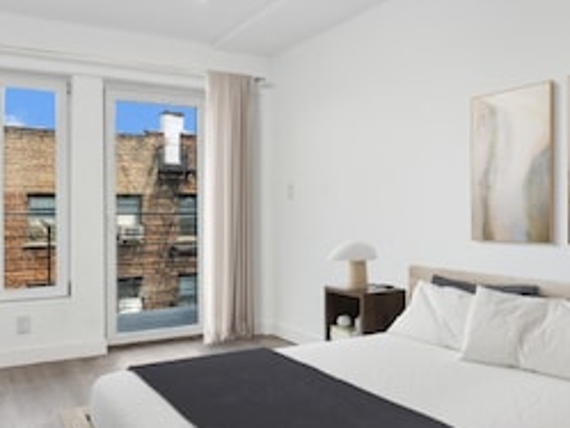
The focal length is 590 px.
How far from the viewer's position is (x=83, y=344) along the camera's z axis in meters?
5.39

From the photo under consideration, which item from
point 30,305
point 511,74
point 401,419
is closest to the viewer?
point 401,419

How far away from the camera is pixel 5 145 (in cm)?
526

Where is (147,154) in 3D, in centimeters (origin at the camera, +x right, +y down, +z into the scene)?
(-125, -57, 584)

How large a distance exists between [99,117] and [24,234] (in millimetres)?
1181

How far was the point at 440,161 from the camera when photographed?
383cm

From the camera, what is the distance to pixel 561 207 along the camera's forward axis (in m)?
2.97

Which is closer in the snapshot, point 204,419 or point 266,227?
point 204,419

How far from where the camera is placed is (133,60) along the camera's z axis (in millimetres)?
5412

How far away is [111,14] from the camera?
196 inches

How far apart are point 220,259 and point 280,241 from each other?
62 centimetres

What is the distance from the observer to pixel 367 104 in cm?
458

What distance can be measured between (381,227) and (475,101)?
4.24 feet

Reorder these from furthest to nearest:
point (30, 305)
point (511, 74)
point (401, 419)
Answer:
point (30, 305), point (511, 74), point (401, 419)

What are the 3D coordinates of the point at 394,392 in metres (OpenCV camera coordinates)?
(0.49, 0.77, 2.49)

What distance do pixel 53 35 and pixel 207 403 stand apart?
388cm

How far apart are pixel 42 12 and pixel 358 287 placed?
10.9 ft

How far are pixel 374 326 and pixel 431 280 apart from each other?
508mm

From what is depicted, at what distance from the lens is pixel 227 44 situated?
562cm

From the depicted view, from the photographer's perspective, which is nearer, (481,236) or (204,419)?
(204,419)

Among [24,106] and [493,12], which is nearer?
[493,12]

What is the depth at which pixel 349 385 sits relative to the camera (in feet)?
8.37

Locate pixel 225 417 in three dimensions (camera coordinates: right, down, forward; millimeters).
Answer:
(-199, 754, 2228)
